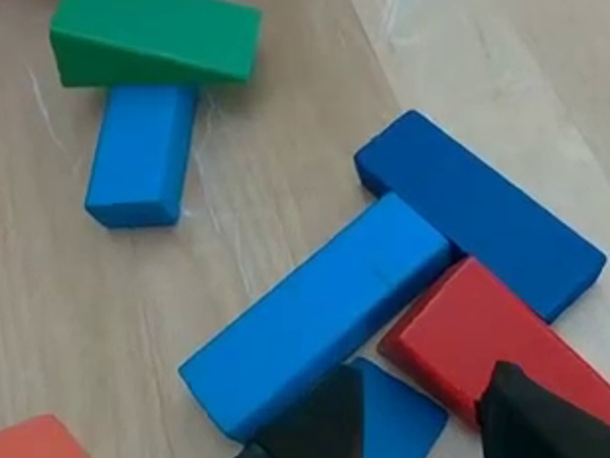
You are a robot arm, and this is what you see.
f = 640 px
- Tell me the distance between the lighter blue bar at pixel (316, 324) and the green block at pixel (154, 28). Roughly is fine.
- 11 centimetres
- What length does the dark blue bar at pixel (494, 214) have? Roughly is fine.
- 7 centimetres
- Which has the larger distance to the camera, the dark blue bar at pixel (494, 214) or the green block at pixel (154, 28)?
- the green block
